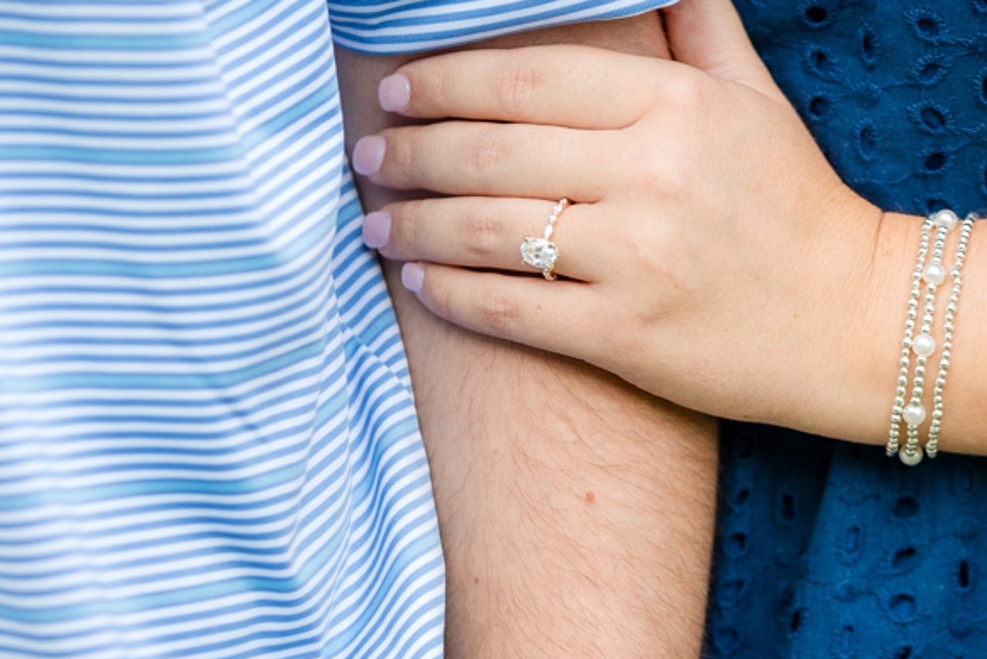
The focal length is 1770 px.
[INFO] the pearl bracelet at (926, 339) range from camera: 46.0 cm.
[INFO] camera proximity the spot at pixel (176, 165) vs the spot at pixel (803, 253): The spot at pixel (176, 165).
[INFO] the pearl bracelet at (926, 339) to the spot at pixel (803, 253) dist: 4.0 cm.
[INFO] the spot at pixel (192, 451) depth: 38.5 cm.
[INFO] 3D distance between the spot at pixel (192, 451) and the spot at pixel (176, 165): 6.3 cm.
